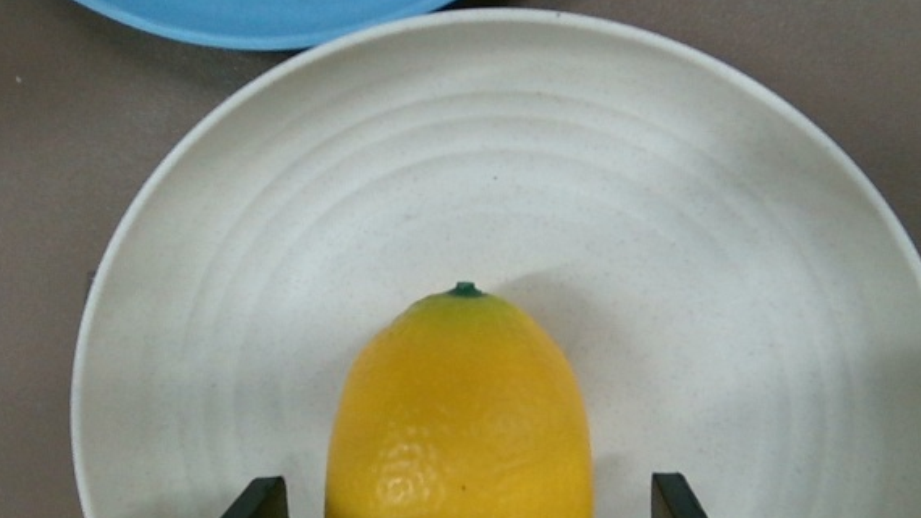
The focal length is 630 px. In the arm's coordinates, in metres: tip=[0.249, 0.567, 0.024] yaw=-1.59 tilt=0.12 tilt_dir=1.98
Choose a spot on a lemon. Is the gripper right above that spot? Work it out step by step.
Lemon: at (459, 497)
Where the gripper would land: (470, 486)
Gap right in the picture ≈ 0.006 m
Gap up in the picture ≈ 0.021 m
Picture right, in the arm's axes = (cos(yaw), sin(yaw)) = (cos(-1.59), sin(-1.59)) = (-0.019, -1.000)
Picture up, in the arm's axes = (-sin(yaw), cos(yaw)) = (1.000, -0.019)
Move = gap right × picture right + gap up × picture up = 0.006 × (-0.019, -1.000) + 0.021 × (1.000, -0.019) = (0.021, -0.006) m
New position = tip + move = (0.249, 0.567) + (0.021, -0.006) = (0.270, 0.561) m
Length of the move = √(0.021² + (-0.006)²) = 0.022 m
Lined up (within 0.02 m)? 0.022 ≥ 0.02, so no
